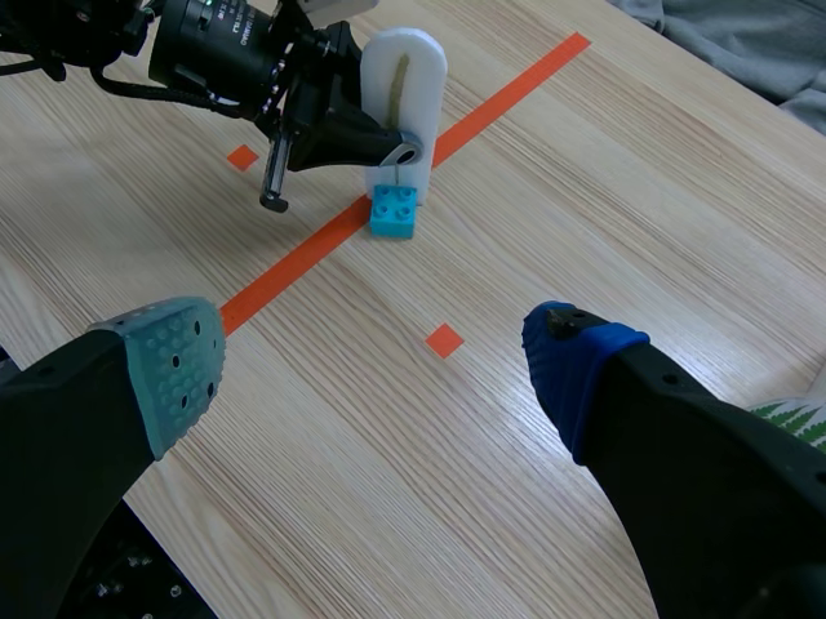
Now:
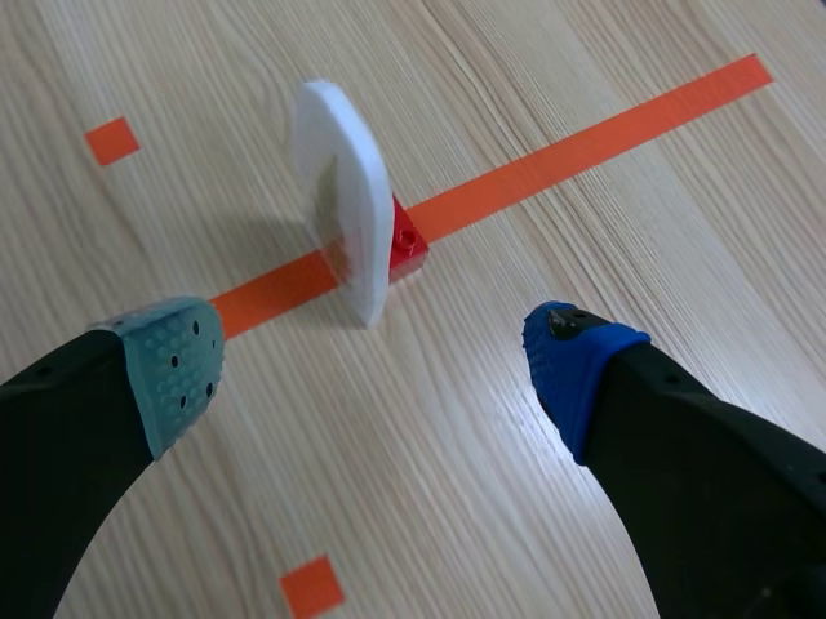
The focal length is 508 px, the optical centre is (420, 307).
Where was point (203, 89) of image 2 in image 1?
hidden
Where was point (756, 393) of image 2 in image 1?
[639, 192]
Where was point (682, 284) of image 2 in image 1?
[580, 151]
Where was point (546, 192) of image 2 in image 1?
[492, 125]
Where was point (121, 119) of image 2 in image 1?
[244, 145]
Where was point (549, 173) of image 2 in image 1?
[489, 115]
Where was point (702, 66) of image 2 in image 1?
[551, 44]
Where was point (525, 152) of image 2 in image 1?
[473, 109]
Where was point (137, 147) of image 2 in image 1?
[257, 157]
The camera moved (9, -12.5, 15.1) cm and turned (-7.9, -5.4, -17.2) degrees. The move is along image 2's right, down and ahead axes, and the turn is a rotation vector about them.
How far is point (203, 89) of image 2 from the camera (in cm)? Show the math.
Same point in image 1: hidden, so can't triangulate
Depth ≈ 24.6 cm
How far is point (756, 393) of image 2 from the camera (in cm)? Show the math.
Same point in image 1: (639, 192)
Lens distortion: small
Corrected for the turn = (639, 192) rotated by (7.9, 5.4, 17.2) degrees = (744, 194)
Disparity in y = 194 − 393 = -199 px
Pixels from centre = 194 − 307 = -113 px
Depth = (focal length × move down − pixels from centre × move ahead) / disparity = (508 × (-12.5) − (-113) × 15.1) / (-199) = (-6350 − (-1706.3)) / (-199) = -4643.7 / (-199) = 23.3 cm
